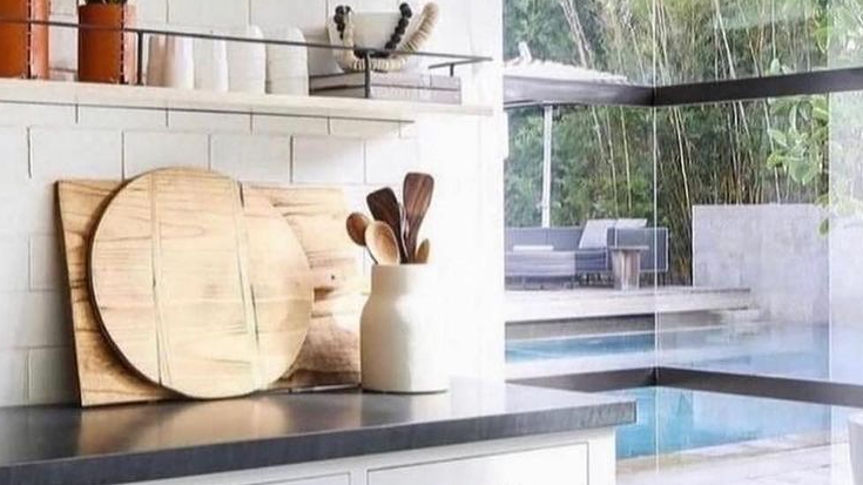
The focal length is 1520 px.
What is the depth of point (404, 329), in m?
2.855
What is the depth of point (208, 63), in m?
2.797
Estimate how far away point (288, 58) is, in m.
2.955
